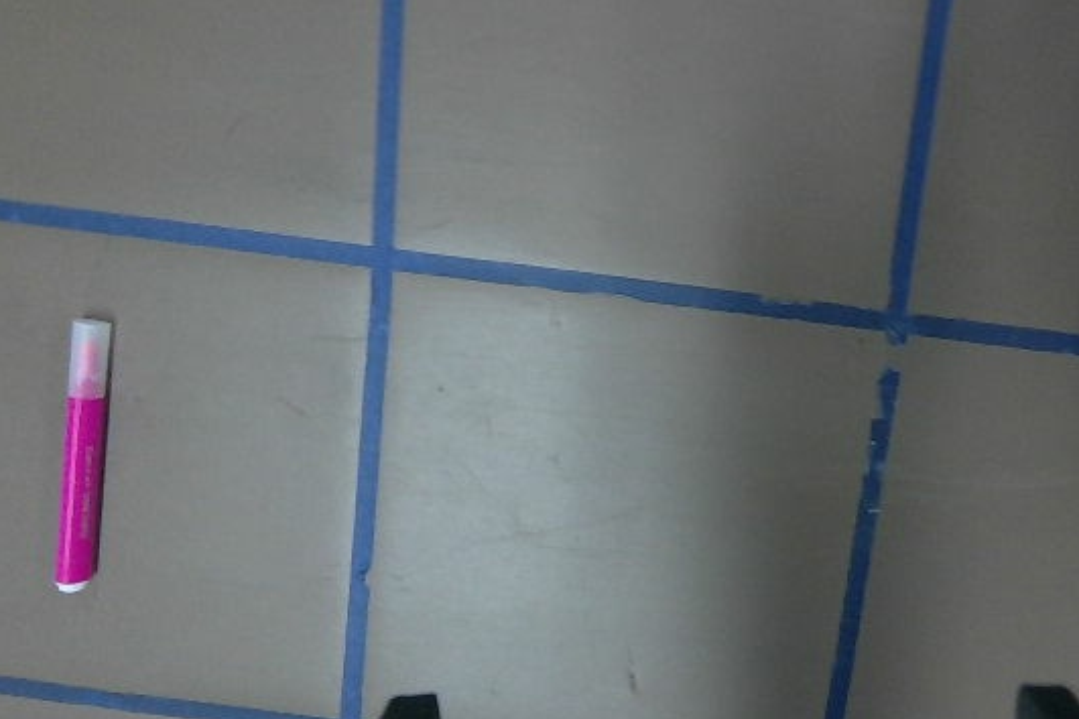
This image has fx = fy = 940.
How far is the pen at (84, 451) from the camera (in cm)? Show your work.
True size ~ 13.4 cm
Edges: (75, 590), (93, 319)
Apparent size = sqrt((93 - 75)**2 + (590 - 319)**2) = 272 px
Depth = focal length * true size / apparent size = 940 * 13.4 / 272 = 46.3 cm
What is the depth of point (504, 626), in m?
0.469
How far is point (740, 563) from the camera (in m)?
0.463
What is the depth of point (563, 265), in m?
0.438
